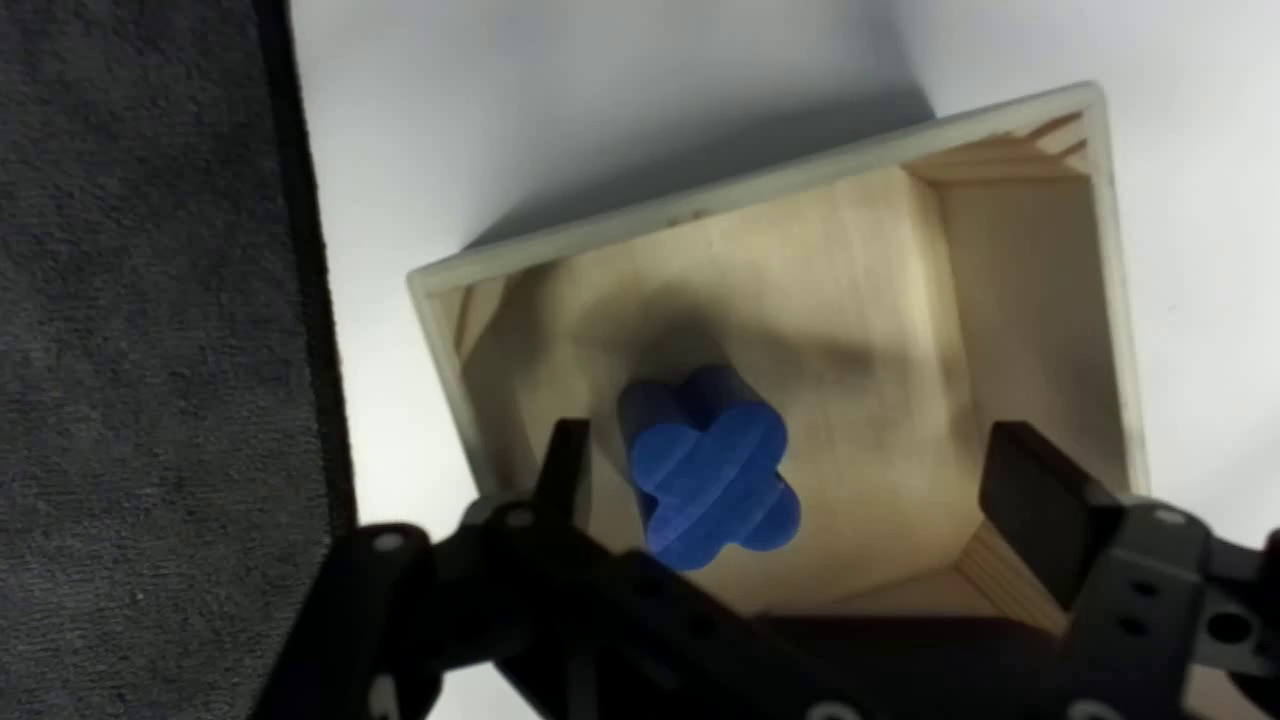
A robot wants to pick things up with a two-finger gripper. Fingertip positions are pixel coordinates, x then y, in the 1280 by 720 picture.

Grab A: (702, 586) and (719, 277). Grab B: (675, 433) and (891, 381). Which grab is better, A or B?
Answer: A

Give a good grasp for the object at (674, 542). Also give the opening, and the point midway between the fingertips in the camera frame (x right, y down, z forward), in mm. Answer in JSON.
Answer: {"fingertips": [[582, 466], [801, 418]], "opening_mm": 58, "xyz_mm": [12, 21, 190]}

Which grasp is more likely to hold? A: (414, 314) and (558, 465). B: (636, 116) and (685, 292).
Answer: B

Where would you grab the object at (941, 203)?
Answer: [[707, 127], [736, 252]]

